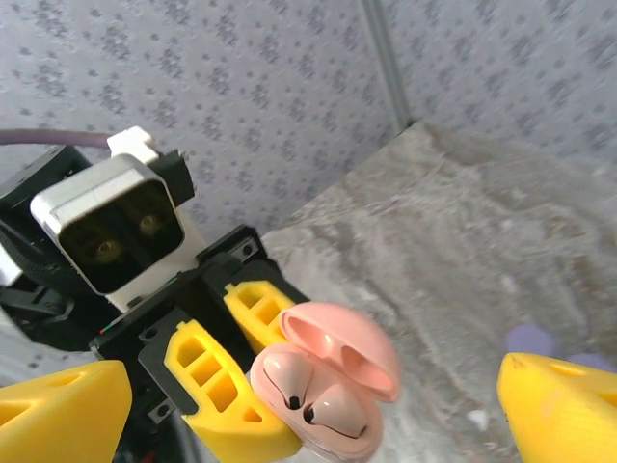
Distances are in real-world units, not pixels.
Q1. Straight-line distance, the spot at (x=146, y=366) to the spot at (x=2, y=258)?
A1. 209mm

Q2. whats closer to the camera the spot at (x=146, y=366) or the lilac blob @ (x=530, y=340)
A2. The spot at (x=146, y=366)

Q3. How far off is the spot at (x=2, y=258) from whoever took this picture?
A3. 272mm

